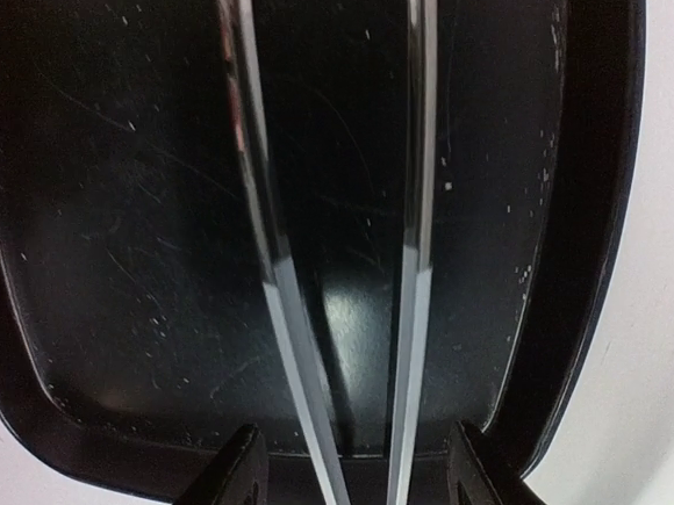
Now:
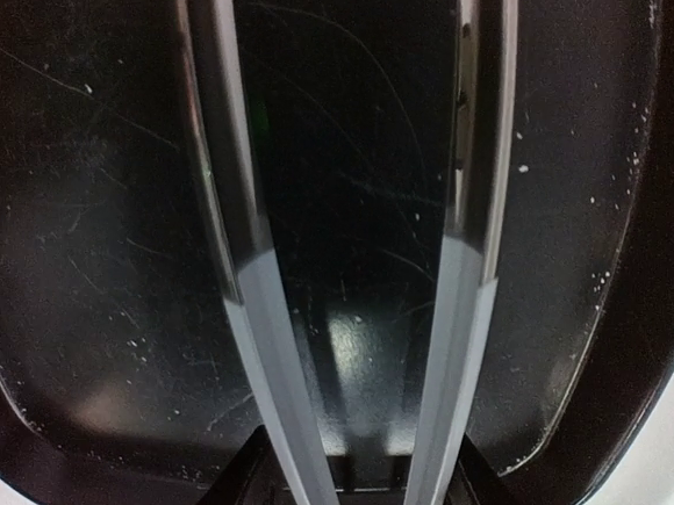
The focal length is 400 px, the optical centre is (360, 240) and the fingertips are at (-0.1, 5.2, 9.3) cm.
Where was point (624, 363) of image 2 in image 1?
[549, 346]
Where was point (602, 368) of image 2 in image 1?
[532, 349]
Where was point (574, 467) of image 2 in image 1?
[517, 440]
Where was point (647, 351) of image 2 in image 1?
[565, 336]
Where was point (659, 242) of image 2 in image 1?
[568, 241]
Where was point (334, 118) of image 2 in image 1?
[307, 152]
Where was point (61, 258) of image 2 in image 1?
[101, 253]
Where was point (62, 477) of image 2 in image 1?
[79, 447]
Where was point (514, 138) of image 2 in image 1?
[438, 168]
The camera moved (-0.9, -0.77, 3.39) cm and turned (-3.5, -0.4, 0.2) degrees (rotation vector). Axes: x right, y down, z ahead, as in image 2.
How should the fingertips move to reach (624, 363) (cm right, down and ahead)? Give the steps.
Match in image 1: (549, 346)
Lens distortion: too large to triangulate
Estimated depth ~ 9.6 cm
Right of the camera ~ 7.8 cm
Down from the camera ~ 3.6 cm
From the fingertips = (right, down, depth) - fingertips = (7.8, 3.6, 9.6) - (-0.1, 5.2, 9.3) = (7.9, -1.6, 0.3) cm
Would closing now pinch that exact spot? no
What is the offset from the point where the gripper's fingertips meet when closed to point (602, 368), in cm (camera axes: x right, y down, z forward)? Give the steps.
Match in image 1: (532, 349)
Lens distortion: too large to triangulate
Estimated depth ~ 10.3 cm
Right of the camera ~ 7.4 cm
Down from the camera ~ 3.9 cm
From the fingertips = (right, down, depth) - fingertips = (7.4, 3.9, 10.3) - (-0.1, 5.2, 9.3) = (7.5, -1.3, 1.0) cm
Would closing now pinch that exact spot? no
